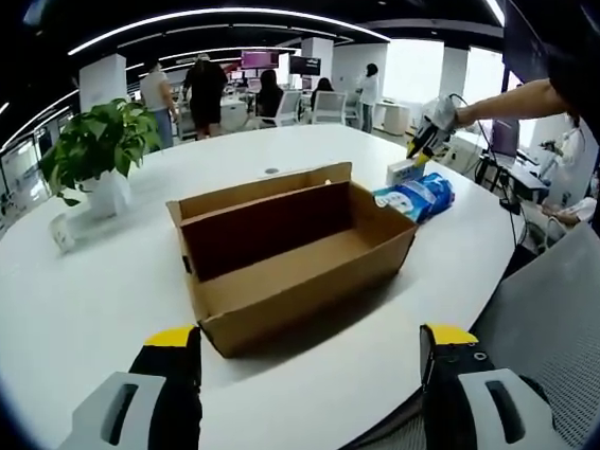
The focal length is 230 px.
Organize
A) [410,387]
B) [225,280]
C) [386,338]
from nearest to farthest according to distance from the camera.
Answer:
[410,387] < [386,338] < [225,280]

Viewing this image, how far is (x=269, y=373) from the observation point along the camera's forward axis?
8.16 inches

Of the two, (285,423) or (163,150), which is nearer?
(285,423)

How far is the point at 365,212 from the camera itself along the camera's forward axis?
37.2 cm

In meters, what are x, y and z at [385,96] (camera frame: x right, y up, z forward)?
(2.202, 3.422, 4.939)

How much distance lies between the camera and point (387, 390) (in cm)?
18.4

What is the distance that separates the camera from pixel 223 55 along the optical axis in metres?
4.828

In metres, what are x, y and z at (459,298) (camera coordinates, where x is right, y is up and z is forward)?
(0.254, -0.116, 0.279)

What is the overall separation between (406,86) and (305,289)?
5996mm

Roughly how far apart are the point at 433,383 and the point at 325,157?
2.456ft

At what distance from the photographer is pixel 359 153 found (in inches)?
32.14

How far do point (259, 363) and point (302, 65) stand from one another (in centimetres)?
424.7

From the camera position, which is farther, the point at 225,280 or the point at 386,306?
the point at 225,280

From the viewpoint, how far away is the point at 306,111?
3.153m

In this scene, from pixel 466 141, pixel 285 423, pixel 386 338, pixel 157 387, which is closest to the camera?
pixel 157 387

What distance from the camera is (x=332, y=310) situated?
275 millimetres

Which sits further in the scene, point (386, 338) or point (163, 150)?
point (163, 150)

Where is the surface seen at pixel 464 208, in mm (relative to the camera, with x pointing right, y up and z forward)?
(465, 52, 511)

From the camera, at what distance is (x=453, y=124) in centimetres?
39.9

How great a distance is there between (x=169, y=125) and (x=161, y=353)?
2747 millimetres

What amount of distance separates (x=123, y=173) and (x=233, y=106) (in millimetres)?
2937

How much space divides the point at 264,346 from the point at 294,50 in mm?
7905

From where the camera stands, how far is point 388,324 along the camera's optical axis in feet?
0.839
